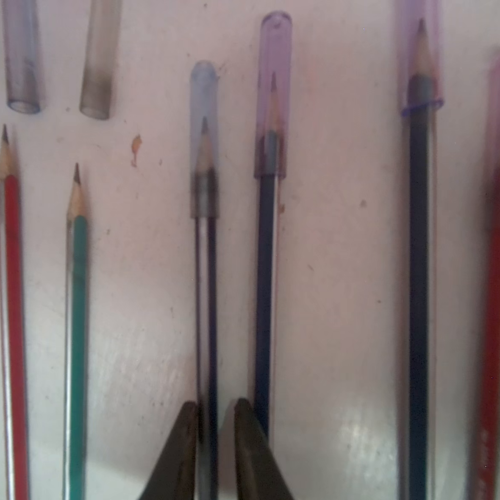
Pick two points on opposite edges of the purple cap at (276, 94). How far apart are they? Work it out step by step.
True size ≈ 1.0 cm
Edge pixels: (258, 93), (289, 95)
Apparent size = √((289 − 258)² + (95 − 93)²) = 31 px
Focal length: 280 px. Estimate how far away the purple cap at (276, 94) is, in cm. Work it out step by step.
Distance from the camera = focal length × true size / apparent size = 280 × 1.0 / 31 = 9.0 cm
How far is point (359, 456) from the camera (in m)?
0.09
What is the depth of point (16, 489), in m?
0.11
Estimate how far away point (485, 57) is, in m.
0.09
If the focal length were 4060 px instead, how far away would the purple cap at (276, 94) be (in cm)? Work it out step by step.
Distance from the camera = focal length × true size / apparent size = 4060 × 1.0 / 31 = 131.0 cm
